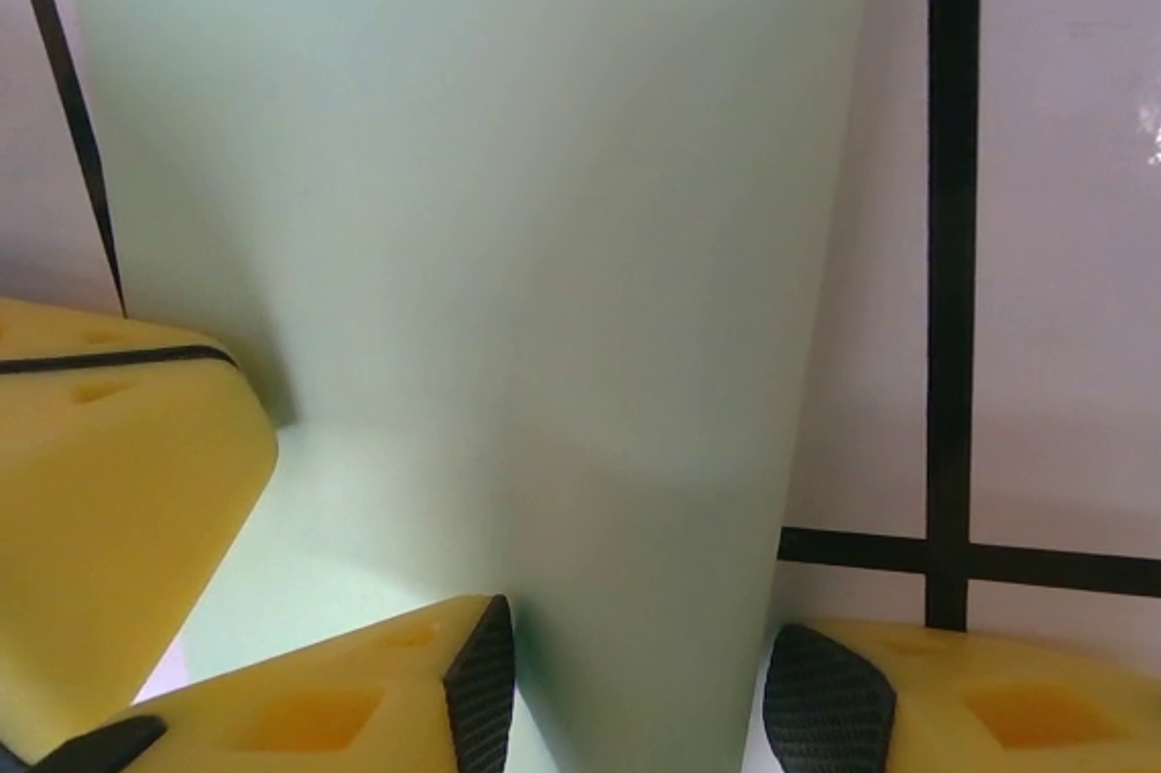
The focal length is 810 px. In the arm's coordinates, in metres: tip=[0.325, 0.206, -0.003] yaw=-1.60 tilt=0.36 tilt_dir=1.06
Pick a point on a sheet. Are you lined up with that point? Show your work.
Sheet: pixel (468, 206)
Where the gripper would land: (667, 632)
Error right in the picture ≈ -0.014 m
Error up in the picture ≈ 0.050 m
Picture right, in the arm's axes = (cos(yaw), sin(yaw)) = (cos(-1.60), sin(-1.60)) = (-0.029, -1.000)
Picture up, in the arm's axes = (-sin(yaw), cos(yaw)) = (1.000, -0.029)
Move = error right * picture right + error up * picture up = -0.014 * (-0.029, -1.000) + 0.050 * (1.000, -0.029) = (0.050, 0.013) m
New position = tip + move = (0.325, 0.206) + (0.050, 0.013) = (0.375, 0.219) m
Length of the move = sqrt(0.050^2 + 0.013^2) = 0.052 m
Lined up (within 0.02 m)? 0.052 >= 0.02, so no
